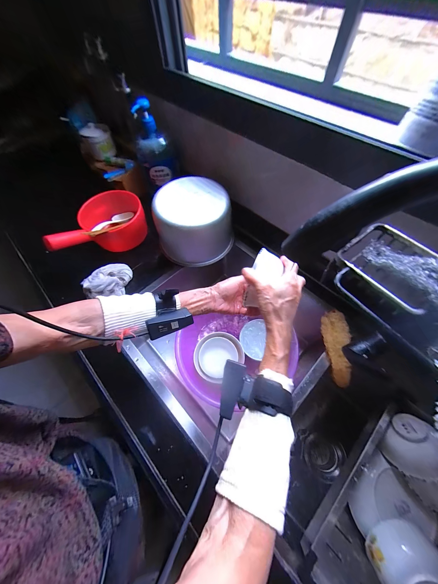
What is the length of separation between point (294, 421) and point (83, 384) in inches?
27.47

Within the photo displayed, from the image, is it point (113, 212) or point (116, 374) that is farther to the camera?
point (113, 212)

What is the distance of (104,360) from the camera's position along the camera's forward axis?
23.34 inches

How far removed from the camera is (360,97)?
0.52 m

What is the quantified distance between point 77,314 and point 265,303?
0.875ft

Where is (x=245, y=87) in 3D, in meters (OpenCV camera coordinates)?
(0.087, -0.666, 0.655)

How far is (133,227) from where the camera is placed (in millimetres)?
568

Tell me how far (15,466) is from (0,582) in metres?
0.07

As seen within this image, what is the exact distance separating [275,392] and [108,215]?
71.6 centimetres

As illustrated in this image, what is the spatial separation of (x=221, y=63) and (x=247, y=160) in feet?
1.46

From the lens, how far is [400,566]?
31.8cm

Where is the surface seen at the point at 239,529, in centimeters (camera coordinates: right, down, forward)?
(1.7, 20.4, 17.3)

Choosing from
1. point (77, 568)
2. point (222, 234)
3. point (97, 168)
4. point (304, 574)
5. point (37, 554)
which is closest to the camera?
point (37, 554)

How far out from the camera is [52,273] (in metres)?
1.70

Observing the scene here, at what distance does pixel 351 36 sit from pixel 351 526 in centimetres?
102.2

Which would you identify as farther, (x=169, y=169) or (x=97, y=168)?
(x=97, y=168)

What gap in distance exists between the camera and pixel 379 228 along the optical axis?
0.988ft

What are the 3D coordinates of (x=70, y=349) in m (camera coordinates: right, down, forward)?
(-0.216, 0.084, 0.291)

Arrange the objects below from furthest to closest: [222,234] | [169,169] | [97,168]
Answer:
1. [97,168]
2. [169,169]
3. [222,234]

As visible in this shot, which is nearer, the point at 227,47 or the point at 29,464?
the point at 29,464

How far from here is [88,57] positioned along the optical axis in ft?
1.89

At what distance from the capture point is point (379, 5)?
1.380 feet

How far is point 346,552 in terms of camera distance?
1.220ft
